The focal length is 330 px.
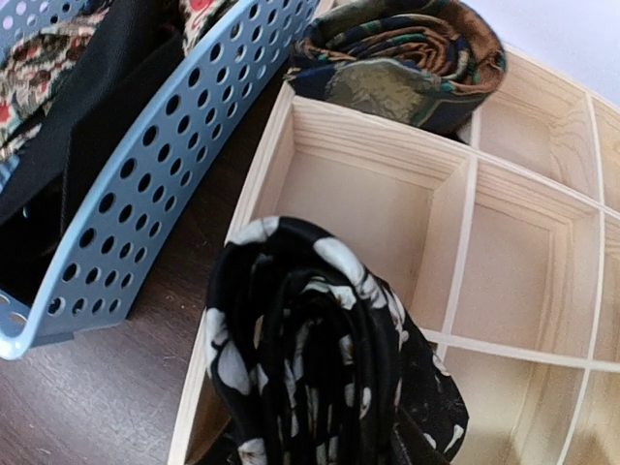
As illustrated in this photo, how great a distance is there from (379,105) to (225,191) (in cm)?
9.7

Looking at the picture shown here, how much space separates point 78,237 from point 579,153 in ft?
0.849

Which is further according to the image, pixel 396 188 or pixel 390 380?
pixel 396 188

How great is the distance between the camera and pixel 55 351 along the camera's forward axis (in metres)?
0.154

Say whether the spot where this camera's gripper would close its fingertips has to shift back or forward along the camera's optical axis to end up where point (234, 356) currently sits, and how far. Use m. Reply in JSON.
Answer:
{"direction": "back", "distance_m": 0.029}

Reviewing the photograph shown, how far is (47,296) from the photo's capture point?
0.083 meters

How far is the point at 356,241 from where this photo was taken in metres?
0.173

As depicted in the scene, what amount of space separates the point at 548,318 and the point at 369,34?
0.189 metres

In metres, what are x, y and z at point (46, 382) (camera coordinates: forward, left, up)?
(0.149, 0.174, -0.099)

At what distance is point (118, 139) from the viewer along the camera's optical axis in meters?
0.093

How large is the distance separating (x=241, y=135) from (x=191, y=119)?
0.059 metres

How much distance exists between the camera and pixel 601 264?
12.5 centimetres

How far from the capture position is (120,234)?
121 mm

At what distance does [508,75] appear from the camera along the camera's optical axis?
17.2 centimetres

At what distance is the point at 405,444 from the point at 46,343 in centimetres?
12.7

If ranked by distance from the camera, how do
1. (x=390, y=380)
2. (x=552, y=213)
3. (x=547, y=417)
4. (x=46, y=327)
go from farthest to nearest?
(x=552, y=213) > (x=547, y=417) > (x=46, y=327) > (x=390, y=380)

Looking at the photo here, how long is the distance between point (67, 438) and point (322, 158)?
0.795 ft

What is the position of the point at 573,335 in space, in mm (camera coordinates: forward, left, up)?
(130, -136, -55)

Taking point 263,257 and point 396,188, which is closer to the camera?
point 263,257

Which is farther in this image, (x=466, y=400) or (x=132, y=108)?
(x=466, y=400)

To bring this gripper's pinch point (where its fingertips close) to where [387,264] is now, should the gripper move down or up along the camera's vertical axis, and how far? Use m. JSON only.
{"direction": "up", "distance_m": 0.037}

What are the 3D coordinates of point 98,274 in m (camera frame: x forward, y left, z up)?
(0.117, 0.090, -0.018)

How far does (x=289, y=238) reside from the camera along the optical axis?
2.70 inches

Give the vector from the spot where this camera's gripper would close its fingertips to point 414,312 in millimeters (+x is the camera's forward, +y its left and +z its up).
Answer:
(66, -49, 14)

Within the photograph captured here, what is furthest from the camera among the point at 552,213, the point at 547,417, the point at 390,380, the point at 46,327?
the point at 552,213

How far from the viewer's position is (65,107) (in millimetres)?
117

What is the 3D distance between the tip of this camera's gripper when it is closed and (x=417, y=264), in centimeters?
10.1
